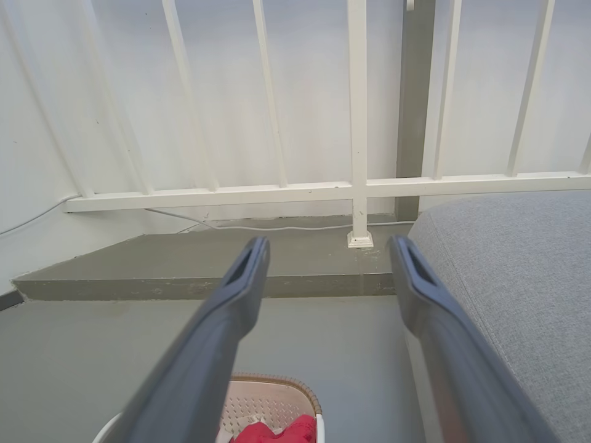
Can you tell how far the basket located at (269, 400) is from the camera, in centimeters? Approx. 46.9 centimeters
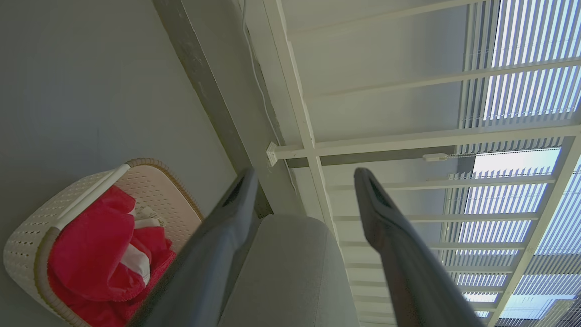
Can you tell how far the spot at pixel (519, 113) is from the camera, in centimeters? Approx. 75.7 centimeters
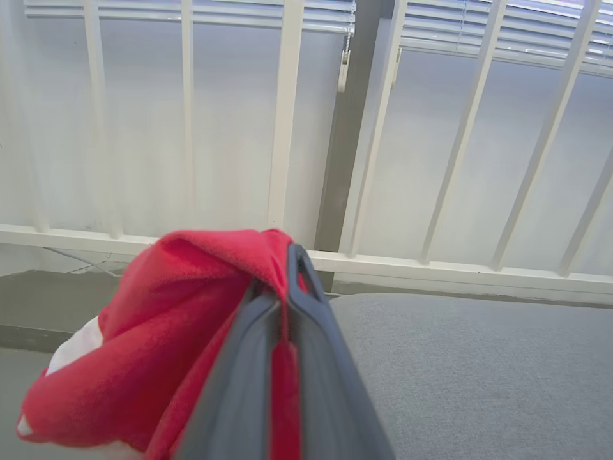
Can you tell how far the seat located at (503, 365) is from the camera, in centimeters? Approx. 37.4 centimeters
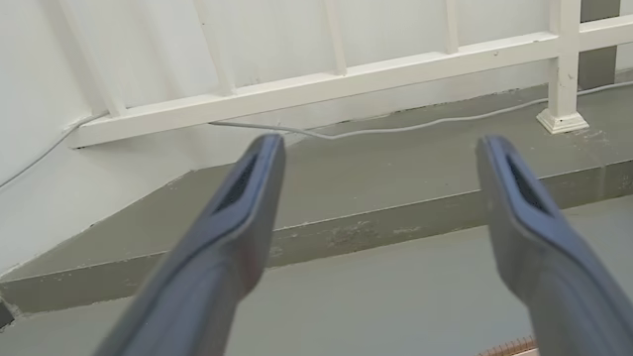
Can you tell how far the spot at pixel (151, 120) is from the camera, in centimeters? Approx. 82.6 centimeters
